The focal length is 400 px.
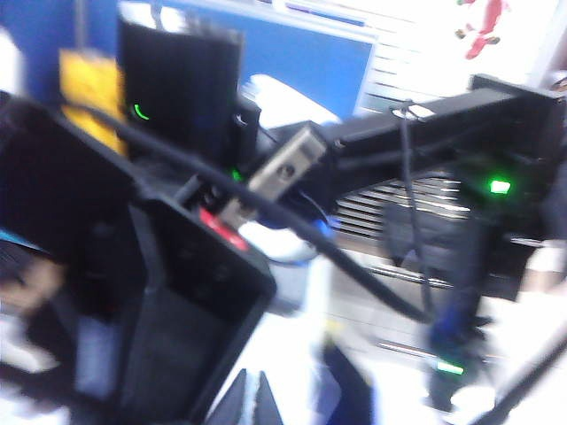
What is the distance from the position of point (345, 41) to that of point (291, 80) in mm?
131

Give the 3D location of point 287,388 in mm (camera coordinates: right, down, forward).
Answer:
(-5, 248, 572)

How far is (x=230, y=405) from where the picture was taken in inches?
3.20

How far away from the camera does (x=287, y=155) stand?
0.138 meters

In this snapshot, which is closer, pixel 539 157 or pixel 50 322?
pixel 50 322

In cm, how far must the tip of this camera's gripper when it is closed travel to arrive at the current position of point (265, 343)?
56.7

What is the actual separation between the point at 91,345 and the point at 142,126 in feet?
0.414

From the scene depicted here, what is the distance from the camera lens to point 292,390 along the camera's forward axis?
1.872ft

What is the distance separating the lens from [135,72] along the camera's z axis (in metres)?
0.200

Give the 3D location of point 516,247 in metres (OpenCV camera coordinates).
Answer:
(0.221, 0.033, 0.396)

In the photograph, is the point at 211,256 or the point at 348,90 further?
the point at 348,90

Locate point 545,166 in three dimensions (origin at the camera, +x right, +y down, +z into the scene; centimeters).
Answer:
(21.0, -3.9, 33.5)

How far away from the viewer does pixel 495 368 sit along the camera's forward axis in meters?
0.508

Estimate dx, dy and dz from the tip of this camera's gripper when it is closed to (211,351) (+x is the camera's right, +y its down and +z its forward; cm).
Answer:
(-1.7, 0.8, 3.9)

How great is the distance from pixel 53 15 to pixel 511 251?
0.822 metres

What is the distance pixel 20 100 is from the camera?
0.372ft

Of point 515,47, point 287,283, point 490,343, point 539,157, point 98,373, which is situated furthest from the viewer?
point 515,47

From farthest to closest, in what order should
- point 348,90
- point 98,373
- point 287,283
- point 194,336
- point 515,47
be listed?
point 515,47
point 348,90
point 287,283
point 194,336
point 98,373

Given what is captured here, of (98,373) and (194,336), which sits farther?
(194,336)

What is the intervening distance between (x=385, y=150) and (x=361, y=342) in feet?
5.377

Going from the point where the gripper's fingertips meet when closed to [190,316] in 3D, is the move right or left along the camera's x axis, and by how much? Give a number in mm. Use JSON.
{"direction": "left", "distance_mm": 25}

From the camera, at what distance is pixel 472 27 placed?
2001mm

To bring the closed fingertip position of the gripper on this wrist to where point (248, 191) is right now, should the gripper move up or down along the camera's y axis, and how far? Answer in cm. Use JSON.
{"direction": "up", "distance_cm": 4.6}

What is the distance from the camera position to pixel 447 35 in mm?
2041

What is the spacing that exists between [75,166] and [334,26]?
0.768 metres

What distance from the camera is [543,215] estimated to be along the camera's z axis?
361 mm

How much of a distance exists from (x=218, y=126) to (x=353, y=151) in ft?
0.309
